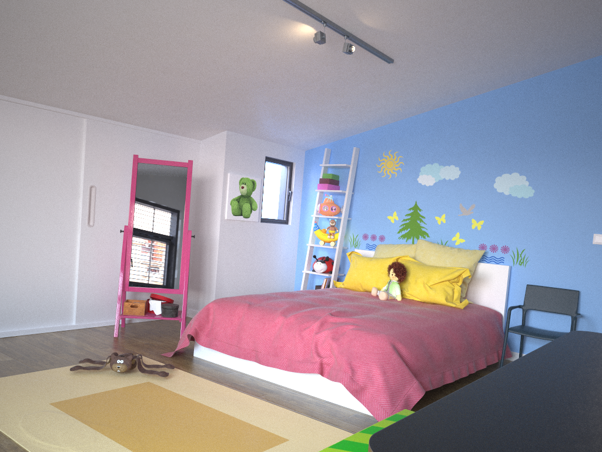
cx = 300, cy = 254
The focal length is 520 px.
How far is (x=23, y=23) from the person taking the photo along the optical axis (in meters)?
2.86

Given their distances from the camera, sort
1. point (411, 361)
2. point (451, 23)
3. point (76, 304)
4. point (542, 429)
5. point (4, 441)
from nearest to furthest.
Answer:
point (542, 429) → point (4, 441) → point (411, 361) → point (451, 23) → point (76, 304)

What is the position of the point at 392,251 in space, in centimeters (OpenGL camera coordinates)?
(85, 3, -484)

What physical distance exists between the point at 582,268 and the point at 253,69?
2.97m

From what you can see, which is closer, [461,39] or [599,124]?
[461,39]

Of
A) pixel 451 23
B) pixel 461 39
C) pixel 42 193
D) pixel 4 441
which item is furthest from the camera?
pixel 42 193

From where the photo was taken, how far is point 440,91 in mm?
4482

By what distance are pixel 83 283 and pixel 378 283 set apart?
97.8 inches

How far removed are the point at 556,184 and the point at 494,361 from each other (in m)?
1.54

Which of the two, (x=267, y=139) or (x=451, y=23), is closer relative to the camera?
(x=451, y=23)

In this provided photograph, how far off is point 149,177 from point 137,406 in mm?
2235

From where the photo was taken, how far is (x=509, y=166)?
4484 millimetres

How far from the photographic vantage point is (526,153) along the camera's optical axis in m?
4.40

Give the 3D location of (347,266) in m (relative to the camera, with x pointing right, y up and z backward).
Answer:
(0.49, -0.13, -5.51)

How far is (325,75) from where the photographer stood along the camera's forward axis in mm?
3923

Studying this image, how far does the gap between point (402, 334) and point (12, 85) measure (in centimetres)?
310

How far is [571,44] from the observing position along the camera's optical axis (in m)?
3.81

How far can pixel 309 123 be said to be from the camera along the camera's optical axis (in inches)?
196

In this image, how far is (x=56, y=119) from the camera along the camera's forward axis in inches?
159

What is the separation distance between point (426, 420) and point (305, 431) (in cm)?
194

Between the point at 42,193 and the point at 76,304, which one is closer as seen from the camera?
the point at 42,193

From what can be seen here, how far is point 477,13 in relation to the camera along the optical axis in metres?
3.24

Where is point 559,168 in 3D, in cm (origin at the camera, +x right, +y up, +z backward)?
(210, 70, -424)
